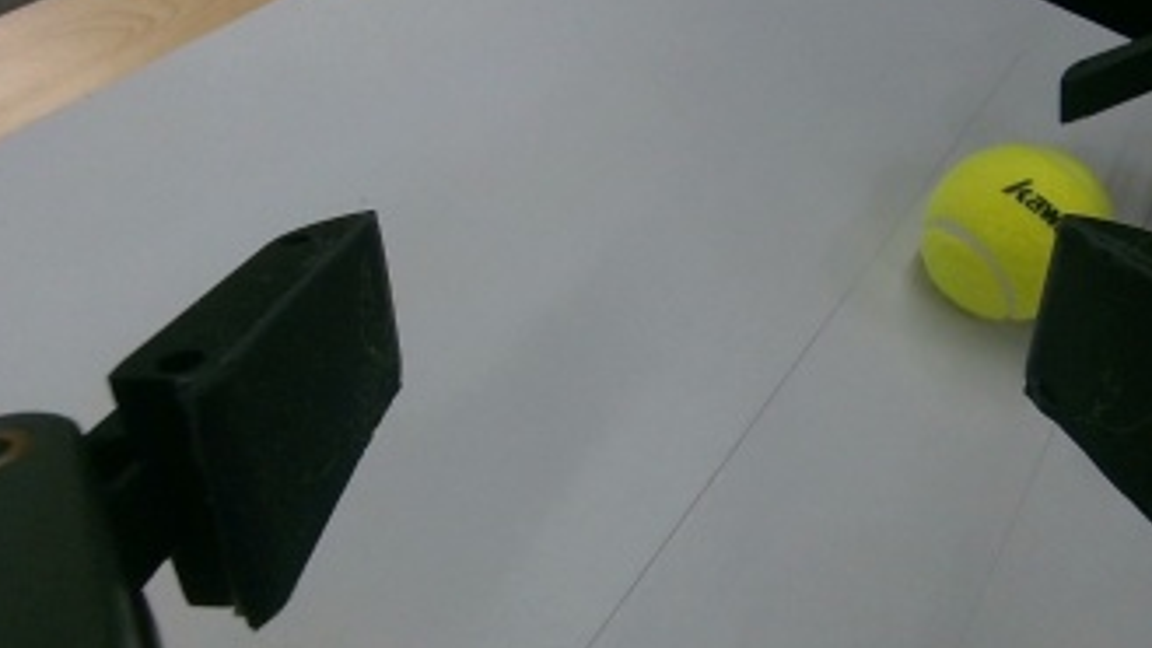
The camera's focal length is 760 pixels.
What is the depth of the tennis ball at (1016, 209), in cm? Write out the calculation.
Actual size ~ 6.5 cm
Edge pixels: (947, 297), (1062, 151)
Size in pixels = sqrt((1062 - 947)**2 + (297 - 151)**2) = 186 px
Distance = focal length * actual size / size in pixels = 760 * 6.5 / 186 = 26.6 cm
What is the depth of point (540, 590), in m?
0.227
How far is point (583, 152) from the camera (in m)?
0.329
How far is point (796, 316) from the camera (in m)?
0.297
